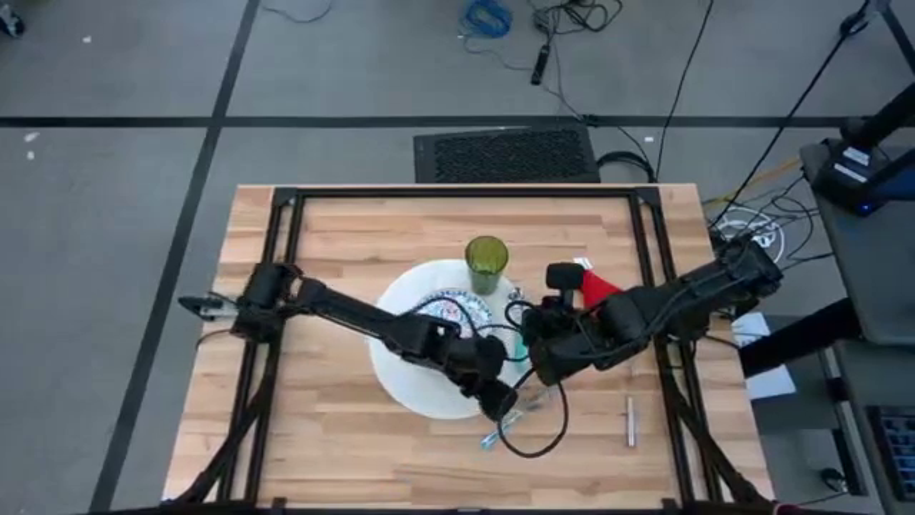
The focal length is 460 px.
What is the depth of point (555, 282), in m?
0.718
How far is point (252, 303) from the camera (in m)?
0.684
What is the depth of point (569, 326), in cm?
67.8
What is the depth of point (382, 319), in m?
0.707
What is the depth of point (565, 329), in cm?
68.8
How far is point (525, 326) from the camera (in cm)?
68.8
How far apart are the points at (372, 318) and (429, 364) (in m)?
0.116
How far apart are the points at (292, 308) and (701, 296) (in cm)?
56.2
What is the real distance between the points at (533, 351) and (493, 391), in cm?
18.5
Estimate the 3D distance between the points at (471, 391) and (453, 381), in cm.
4.4
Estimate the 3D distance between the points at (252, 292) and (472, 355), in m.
0.347
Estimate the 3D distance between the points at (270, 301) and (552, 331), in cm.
42.9
